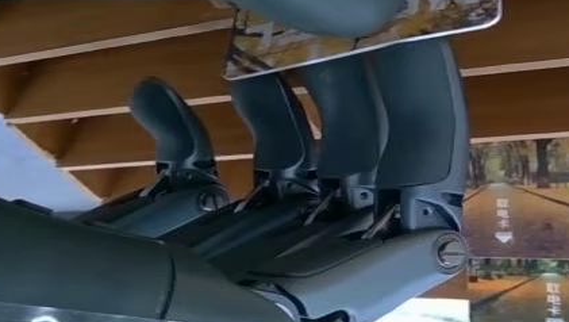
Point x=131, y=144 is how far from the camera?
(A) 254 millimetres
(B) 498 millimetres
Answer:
A
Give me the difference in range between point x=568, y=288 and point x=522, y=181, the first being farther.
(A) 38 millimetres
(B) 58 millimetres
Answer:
A
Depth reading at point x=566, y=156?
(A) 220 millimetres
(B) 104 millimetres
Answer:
A
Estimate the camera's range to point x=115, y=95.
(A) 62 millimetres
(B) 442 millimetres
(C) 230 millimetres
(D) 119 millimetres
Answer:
C
